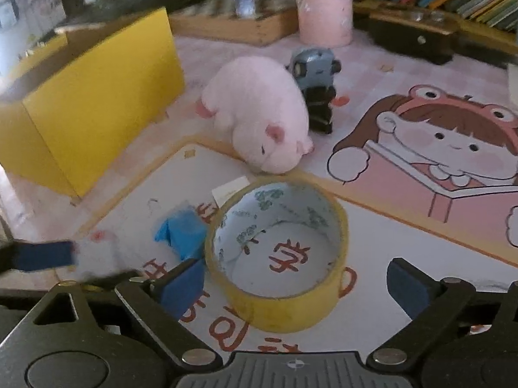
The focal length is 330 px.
**If the camera pans right, does the yellow cardboard box at pixel (72,105) leave the frame later or earlier than whatever is at the centre right now?**
earlier

**If the photo were rotated 90 degrees clockwise, which would be further left: the tape roll or the pink plush pig?**
the tape roll

